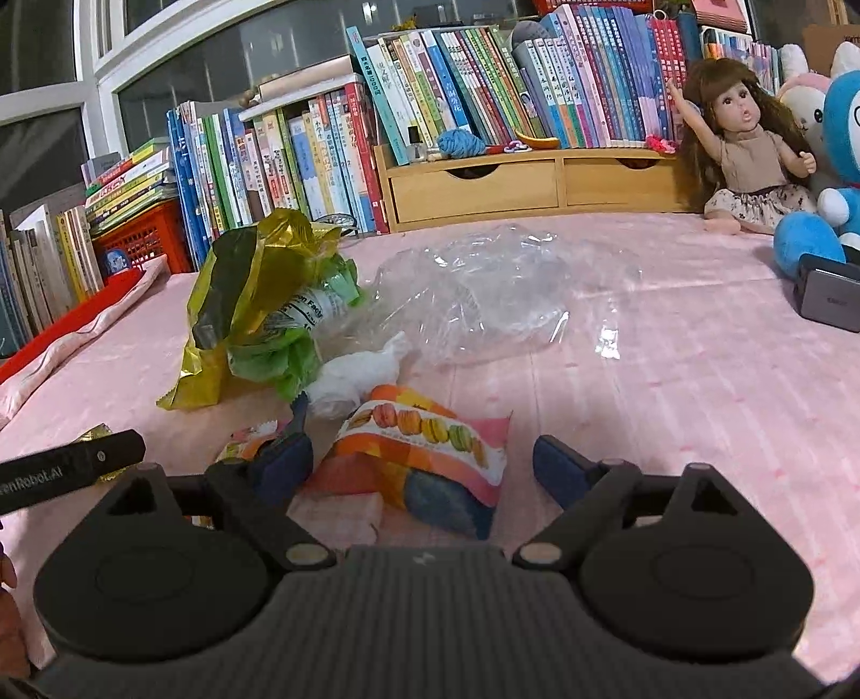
Guess the length of the macaron packet near (437, 464).
(a) 3.6cm
(b) 6.5cm
Answer: b
Taking depth into account, what's the distance between the white tissue near (344, 379) and the macaron packet near (437, 464)?
(a) 4.9cm
(b) 3.2cm
(c) 7.5cm
Answer: c
Checking: how far is the white tissue near (344, 379) from my camera right now?
(a) 10.9cm
(b) 19.2cm
(c) 33.9cm
(d) 6.2cm
Answer: b
